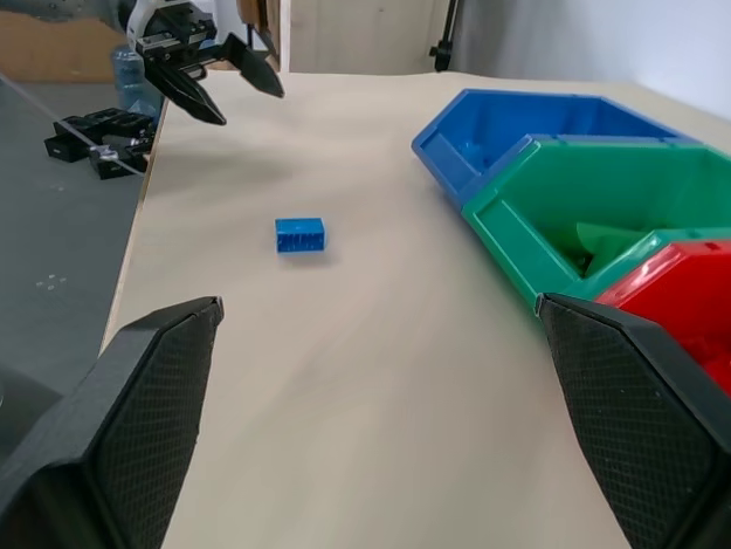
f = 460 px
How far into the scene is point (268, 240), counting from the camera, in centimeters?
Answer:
It's about 31.4 centimeters away.
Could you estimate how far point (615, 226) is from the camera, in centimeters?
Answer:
About 33.9 centimeters.
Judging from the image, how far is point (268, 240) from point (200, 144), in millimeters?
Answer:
Approximately 170 millimeters.
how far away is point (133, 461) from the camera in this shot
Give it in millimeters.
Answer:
Its depth is about 61 millimeters.
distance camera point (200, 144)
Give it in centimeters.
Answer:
The depth is 42.4 centimeters.
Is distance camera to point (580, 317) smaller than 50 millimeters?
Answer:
No
